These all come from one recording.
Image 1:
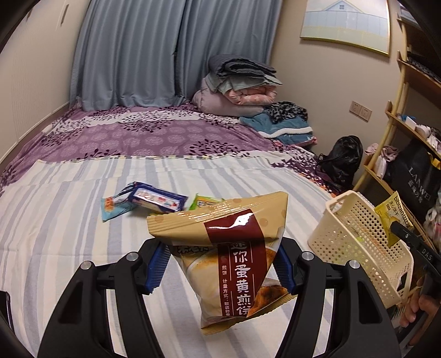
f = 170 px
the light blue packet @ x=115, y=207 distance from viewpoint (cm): 29.7
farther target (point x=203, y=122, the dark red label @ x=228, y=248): point x=203, y=122
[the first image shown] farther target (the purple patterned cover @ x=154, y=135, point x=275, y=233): purple patterned cover @ x=154, y=135
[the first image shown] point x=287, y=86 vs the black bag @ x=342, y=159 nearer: black bag @ x=342, y=159
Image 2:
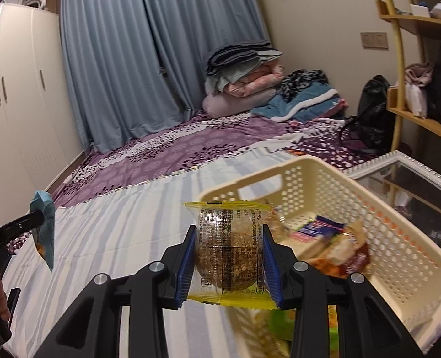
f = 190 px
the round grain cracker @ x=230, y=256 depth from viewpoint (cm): 10.3
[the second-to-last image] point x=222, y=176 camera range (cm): 52.0
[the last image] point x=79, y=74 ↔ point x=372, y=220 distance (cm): 194.5
